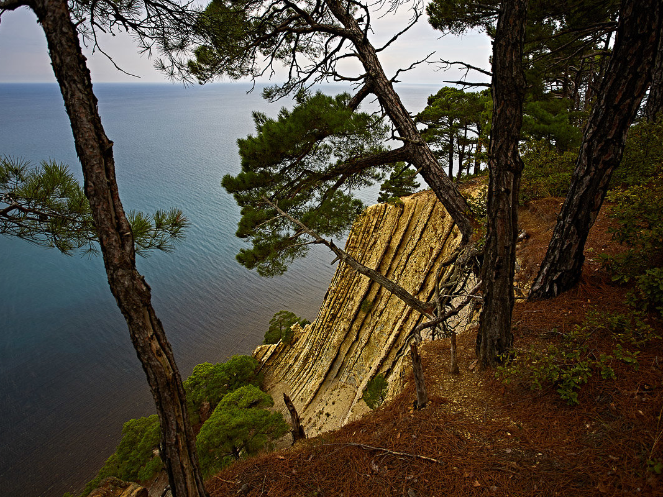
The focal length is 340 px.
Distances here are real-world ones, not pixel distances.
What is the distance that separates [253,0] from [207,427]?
30.9ft

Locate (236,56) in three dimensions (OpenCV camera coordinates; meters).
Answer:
(-1.57, -3.20, 5.80)

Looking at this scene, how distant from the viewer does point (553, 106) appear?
1224cm

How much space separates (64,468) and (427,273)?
41.1 ft

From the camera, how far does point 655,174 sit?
214 inches

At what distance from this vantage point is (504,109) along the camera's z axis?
323 cm

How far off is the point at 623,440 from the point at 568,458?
40 centimetres

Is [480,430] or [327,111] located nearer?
[480,430]

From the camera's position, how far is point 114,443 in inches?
457

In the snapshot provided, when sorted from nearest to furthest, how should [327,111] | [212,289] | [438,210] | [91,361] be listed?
[327,111] < [438,210] < [91,361] < [212,289]

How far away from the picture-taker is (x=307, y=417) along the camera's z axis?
34.0 feet

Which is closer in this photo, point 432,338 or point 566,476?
point 566,476

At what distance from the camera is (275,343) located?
1382 cm

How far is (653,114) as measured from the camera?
22.9 ft

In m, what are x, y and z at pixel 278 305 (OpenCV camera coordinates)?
(-2.70, 2.90, 17.69)

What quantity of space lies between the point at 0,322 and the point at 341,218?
743 inches

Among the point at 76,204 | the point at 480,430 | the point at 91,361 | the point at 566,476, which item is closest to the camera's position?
the point at 566,476

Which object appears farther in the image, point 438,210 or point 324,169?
point 438,210

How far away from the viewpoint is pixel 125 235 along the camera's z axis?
8.54 ft

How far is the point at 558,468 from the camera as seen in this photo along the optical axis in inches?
100

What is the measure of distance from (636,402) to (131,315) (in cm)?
404

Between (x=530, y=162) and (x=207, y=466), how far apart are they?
1119 centimetres

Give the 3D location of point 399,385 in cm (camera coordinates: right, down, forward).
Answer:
(120, 242, 605)
